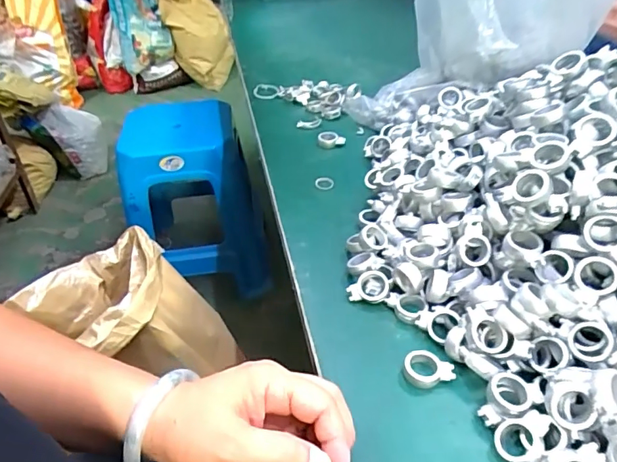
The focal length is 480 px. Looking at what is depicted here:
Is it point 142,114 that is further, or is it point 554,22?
point 142,114

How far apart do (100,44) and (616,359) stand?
2.71m

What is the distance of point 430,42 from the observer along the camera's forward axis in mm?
649

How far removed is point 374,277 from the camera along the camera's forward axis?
40.8 cm

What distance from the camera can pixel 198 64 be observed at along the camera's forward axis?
248.6cm

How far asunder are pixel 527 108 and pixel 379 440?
30.3 centimetres

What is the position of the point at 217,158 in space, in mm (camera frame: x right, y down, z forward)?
(-220, -175, 1138)

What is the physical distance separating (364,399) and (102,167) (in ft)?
5.98

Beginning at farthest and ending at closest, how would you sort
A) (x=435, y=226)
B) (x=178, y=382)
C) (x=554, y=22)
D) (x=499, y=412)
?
(x=554, y=22)
(x=435, y=226)
(x=499, y=412)
(x=178, y=382)

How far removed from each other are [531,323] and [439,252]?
0.304 feet

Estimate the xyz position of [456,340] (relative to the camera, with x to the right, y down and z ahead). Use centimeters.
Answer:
(10.5, 7.9, 34.9)

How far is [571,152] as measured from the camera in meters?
0.36

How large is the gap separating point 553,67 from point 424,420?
12.71 inches

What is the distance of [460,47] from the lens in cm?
62.2

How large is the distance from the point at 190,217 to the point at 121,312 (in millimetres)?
1094

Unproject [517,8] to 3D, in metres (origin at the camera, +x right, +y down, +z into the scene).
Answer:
(0.242, -0.259, 0.572)

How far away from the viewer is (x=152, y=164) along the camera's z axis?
44.74 inches

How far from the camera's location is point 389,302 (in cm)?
39.8

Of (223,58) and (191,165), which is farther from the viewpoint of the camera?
(223,58)

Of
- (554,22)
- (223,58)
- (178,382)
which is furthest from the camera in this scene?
(223,58)

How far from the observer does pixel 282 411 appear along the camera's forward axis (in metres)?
0.27

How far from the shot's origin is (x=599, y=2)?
1.775ft
